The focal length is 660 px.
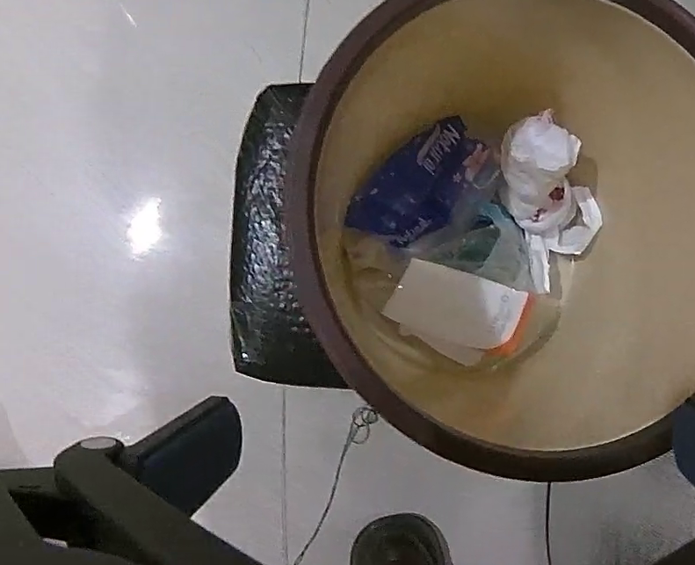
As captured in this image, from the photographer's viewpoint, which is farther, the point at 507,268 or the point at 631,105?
the point at 507,268

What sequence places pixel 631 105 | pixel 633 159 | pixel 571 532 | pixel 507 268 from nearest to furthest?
1. pixel 631 105
2. pixel 633 159
3. pixel 507 268
4. pixel 571 532

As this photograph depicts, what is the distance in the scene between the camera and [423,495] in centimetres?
77.7

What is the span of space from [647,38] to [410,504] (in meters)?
0.630

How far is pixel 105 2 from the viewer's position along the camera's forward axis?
0.784 metres

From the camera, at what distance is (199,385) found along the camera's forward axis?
2.547ft

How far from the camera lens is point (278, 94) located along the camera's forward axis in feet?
1.765

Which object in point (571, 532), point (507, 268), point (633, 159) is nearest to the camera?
point (633, 159)

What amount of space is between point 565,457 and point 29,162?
75.9cm

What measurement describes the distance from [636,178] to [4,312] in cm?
75.0

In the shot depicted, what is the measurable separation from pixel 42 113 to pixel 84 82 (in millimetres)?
71

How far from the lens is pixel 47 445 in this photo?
77.2 cm

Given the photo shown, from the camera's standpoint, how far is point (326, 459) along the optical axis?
30.61 inches

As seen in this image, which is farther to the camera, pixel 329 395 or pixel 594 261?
pixel 329 395

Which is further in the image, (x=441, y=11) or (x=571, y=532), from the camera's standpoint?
(x=571, y=532)

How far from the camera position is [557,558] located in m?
0.745

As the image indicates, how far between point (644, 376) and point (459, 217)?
0.186 m

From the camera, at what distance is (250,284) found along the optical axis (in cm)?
54.9

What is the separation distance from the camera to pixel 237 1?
785 millimetres

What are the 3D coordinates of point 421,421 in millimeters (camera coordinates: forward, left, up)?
(271, -30, -59)

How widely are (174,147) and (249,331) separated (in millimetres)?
338

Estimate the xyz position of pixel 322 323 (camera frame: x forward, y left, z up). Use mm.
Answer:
(272, 10, -17)

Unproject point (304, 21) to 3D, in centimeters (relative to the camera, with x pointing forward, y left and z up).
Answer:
(78.5, 6.2, 32.7)
